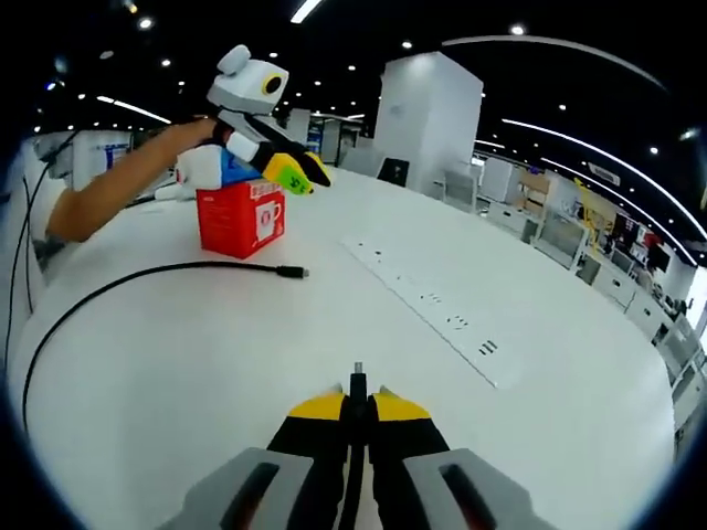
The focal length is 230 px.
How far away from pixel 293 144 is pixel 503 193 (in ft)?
6.875

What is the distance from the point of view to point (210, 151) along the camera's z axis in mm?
182

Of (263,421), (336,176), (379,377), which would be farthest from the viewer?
(336,176)

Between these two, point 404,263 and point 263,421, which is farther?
point 404,263

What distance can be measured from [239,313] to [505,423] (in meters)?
0.233

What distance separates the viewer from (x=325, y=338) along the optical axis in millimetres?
179

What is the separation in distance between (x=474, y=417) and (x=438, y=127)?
281.6cm

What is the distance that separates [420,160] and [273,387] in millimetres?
2631

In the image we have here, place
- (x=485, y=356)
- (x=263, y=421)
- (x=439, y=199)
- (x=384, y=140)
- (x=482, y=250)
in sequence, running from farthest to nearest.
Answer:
(x=384, y=140)
(x=439, y=199)
(x=482, y=250)
(x=485, y=356)
(x=263, y=421)

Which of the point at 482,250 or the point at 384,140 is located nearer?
the point at 482,250

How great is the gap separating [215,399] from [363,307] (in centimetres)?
15.1

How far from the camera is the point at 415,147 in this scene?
2.263 meters

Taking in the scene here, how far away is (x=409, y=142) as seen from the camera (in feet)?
7.643

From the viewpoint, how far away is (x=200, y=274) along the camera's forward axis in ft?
0.734

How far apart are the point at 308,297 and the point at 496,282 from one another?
27.8 cm

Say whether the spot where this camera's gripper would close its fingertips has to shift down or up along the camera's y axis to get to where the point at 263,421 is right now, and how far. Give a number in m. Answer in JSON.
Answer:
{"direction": "down", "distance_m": 0.029}

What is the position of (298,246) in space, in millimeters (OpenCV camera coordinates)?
(-79, -44, 314)

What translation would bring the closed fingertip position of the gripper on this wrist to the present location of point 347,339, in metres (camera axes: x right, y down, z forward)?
(-0.018, -0.007, 0.054)

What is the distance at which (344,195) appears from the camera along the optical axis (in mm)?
644

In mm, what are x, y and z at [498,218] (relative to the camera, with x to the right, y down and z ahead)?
(1257, -535, 1736)

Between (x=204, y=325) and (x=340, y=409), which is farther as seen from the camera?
(x=204, y=325)

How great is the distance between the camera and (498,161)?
63.81 inches

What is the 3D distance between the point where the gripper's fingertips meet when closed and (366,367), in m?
0.034

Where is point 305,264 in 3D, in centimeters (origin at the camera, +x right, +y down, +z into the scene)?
(-6.0, -1.7, 27.3)

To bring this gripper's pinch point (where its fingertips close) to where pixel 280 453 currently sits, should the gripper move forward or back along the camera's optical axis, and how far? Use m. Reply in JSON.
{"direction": "back", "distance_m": 0.076}

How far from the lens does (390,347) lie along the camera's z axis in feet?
0.591

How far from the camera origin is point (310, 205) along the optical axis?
49.9cm
